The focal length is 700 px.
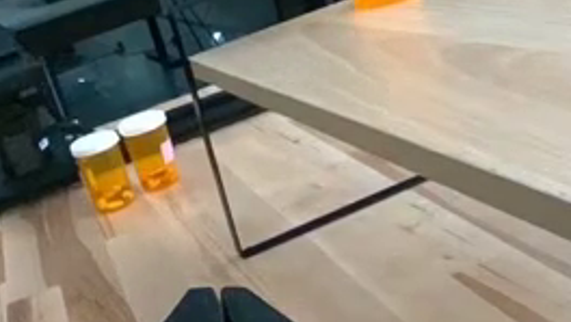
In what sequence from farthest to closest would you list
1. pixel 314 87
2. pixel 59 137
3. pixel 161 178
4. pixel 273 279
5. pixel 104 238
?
pixel 59 137
pixel 161 178
pixel 104 238
pixel 273 279
pixel 314 87

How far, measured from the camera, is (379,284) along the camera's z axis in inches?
17.03

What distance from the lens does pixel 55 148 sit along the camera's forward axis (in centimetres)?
73.7

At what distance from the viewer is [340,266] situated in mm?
459

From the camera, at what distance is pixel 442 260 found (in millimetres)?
443

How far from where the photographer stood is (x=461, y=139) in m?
0.23

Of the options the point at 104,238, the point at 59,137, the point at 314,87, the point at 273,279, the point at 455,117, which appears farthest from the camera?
the point at 59,137

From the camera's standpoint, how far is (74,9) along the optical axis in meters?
1.05

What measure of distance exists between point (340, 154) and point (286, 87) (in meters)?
0.31

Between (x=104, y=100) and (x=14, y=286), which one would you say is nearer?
(x=14, y=286)

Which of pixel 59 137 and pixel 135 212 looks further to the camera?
pixel 59 137

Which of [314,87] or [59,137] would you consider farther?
[59,137]

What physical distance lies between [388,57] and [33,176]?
19.44 inches

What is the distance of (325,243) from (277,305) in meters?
0.07

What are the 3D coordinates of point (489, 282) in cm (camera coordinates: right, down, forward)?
(11.1, 6.8, 41.3)

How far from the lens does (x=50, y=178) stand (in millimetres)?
701

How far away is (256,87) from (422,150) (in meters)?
0.13

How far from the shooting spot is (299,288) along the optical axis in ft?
1.46

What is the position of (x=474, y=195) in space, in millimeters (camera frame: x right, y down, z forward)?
(53, 10, 214)

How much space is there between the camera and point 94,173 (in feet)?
2.02

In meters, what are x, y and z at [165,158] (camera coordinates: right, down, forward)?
(-0.113, -0.002, 0.649)

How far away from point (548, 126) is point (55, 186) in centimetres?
58.8

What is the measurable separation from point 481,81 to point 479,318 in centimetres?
16.1
